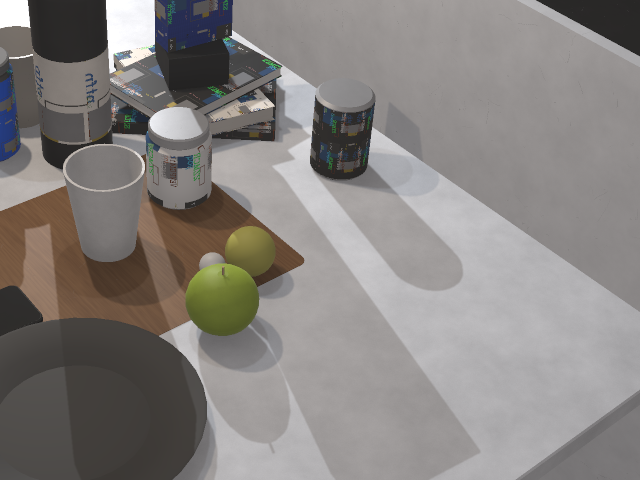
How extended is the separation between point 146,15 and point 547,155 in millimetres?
654

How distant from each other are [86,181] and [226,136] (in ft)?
0.842

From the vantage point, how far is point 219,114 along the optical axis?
1490mm

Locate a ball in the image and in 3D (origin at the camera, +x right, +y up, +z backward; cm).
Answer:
[250, 250], at (-7.6, -1.2, -127.5)

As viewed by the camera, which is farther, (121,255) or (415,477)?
(121,255)

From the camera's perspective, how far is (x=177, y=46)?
147.7 cm

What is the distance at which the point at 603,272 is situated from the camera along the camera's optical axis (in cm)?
149.0

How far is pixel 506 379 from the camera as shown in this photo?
1218 millimetres

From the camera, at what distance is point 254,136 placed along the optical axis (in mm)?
1515

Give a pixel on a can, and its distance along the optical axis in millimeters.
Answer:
(342, 128), 1410 millimeters

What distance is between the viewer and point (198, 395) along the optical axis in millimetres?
1145

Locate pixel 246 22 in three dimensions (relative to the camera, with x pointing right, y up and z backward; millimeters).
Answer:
(-120, 355, -1896)

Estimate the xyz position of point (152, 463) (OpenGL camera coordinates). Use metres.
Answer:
(-0.156, -0.208, -1.085)

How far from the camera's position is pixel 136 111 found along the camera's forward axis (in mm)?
1519

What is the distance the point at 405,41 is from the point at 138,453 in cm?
75.9

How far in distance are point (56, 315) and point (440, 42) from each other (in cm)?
64.6

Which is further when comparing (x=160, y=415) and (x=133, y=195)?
(x=133, y=195)

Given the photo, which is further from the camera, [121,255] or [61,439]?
[121,255]

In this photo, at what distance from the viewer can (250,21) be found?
1886 millimetres
